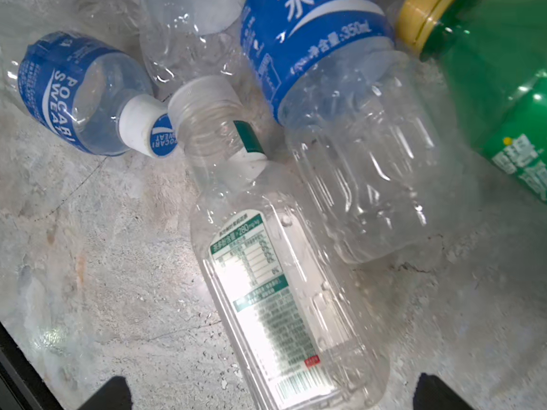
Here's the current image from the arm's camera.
If a vertical line swept across the image from right to left, which would it hit last: the blue-labelled bottle at (388, 183) or the white cap at (145, 128)?
The white cap
Viewed in portrait after an anticlockwise quarter-turn, does the white cap at (145, 128) lie toward the bottom or top?
Bottom
Pulled directly away from the camera, would the white cap at (145, 128) lead the way ahead of the blue-labelled bottle at (388, 183)?
Yes
Would it be accurate to say the blue-labelled bottle at (388, 183) is farther from the camera than the white cap at (145, 128)?
No
